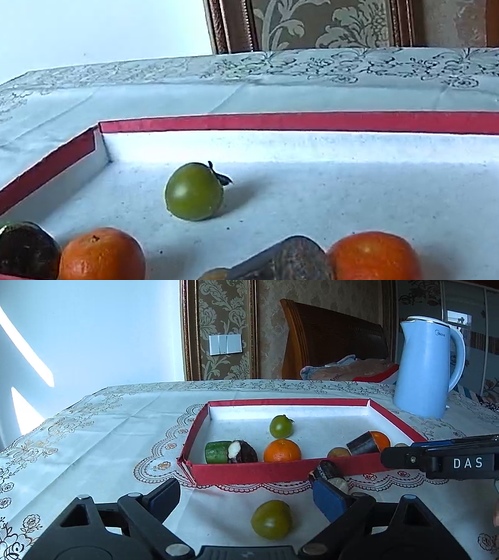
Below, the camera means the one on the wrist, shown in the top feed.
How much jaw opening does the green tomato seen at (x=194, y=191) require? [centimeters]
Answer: 3.6 centimeters.
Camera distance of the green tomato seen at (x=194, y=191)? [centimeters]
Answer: 32.9 centimeters.
